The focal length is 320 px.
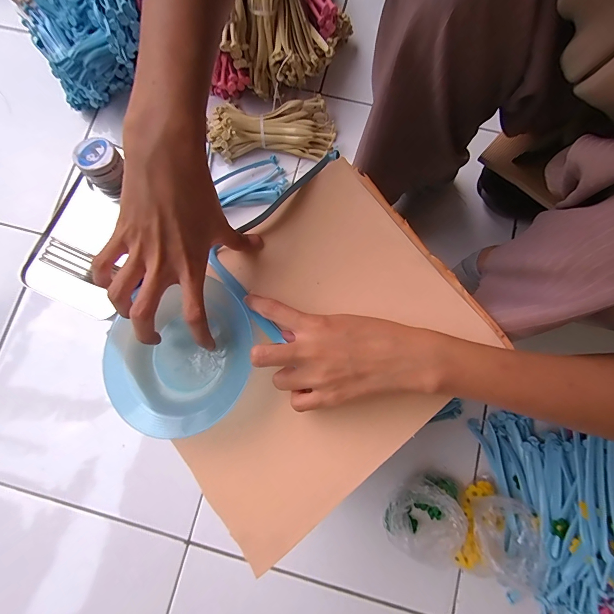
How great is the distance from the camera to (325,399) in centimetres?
24.6

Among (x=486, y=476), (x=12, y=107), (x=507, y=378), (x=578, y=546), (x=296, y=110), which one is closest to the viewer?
(x=507, y=378)

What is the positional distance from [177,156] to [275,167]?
409 mm

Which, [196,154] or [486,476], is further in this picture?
[486,476]

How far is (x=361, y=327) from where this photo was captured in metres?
0.246

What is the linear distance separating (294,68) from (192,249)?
0.445 metres

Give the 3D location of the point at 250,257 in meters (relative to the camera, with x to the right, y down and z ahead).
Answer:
(-0.053, -0.047, 0.303)

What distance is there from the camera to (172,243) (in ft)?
0.757

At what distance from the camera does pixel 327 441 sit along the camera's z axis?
10.78 inches

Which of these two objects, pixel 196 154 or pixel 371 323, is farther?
pixel 371 323

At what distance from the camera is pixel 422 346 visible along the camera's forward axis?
0.769ft

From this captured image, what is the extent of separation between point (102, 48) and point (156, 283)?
1.736ft

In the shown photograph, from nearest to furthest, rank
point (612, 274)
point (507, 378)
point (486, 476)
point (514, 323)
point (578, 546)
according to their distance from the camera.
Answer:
1. point (612, 274)
2. point (507, 378)
3. point (514, 323)
4. point (578, 546)
5. point (486, 476)

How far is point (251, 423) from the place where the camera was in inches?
10.91

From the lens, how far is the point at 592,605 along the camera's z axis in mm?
383

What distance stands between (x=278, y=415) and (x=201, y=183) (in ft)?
0.637

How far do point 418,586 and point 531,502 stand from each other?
0.663 feet

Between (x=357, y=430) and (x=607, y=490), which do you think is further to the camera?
(x=607, y=490)

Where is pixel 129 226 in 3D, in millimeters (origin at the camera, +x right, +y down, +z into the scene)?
(-127, -57, 232)

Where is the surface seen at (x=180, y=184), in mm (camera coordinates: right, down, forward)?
(-83, -80, 210)

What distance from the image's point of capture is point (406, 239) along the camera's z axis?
303mm

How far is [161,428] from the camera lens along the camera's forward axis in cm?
25.3

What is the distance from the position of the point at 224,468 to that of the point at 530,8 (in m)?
0.393
